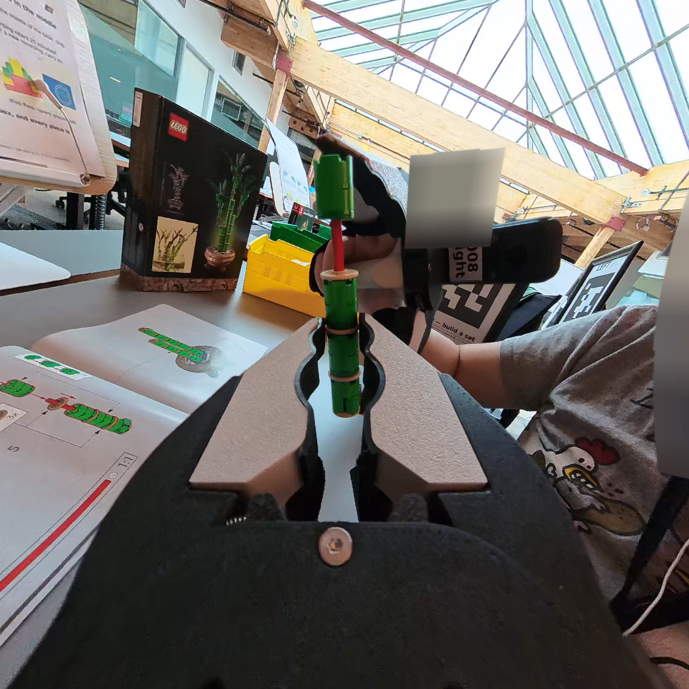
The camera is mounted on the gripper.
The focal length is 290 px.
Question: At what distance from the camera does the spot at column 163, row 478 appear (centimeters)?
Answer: About 6.5 cm

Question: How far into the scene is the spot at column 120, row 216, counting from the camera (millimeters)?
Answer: About 2856 mm

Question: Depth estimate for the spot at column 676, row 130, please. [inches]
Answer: About 185.3 in

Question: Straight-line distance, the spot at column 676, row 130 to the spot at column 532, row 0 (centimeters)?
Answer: About 319.8 cm

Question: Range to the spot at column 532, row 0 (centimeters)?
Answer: About 477.9 cm

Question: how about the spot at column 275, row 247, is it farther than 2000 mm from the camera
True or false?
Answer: False

